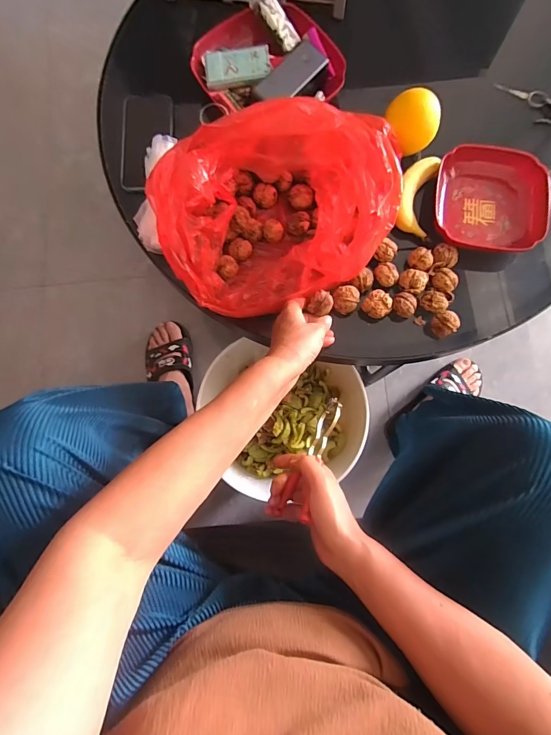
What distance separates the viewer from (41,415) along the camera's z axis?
41.4cm

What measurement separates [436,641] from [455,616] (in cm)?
2.9

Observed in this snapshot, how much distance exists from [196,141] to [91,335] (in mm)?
646

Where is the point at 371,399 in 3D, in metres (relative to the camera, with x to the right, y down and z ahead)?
(0.228, 0.073, 0.872)

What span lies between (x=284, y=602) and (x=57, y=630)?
0.239 meters

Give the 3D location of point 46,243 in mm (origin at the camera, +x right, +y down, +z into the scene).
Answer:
(-590, -324, 984)

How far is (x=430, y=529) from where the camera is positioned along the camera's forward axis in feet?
1.247

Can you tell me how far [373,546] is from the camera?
0.373 meters

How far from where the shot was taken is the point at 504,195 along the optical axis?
558mm

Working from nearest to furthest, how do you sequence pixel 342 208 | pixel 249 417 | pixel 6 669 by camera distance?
pixel 6 669, pixel 249 417, pixel 342 208

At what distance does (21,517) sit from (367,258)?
1.518 ft

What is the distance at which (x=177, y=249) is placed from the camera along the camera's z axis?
1.587 ft

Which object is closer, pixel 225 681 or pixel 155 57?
pixel 225 681

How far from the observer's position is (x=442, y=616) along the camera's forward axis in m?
0.331

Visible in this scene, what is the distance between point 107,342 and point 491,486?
875 millimetres

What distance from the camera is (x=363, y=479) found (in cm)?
83.0

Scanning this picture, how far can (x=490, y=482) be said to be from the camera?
366mm

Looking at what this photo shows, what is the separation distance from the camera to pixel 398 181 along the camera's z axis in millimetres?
474

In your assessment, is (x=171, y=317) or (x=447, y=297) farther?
(x=171, y=317)

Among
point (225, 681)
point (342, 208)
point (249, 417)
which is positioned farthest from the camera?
point (342, 208)

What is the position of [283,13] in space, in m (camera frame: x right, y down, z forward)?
(0.014, -0.564, 0.588)

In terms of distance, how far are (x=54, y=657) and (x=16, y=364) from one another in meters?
0.907

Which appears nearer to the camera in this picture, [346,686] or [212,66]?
[346,686]
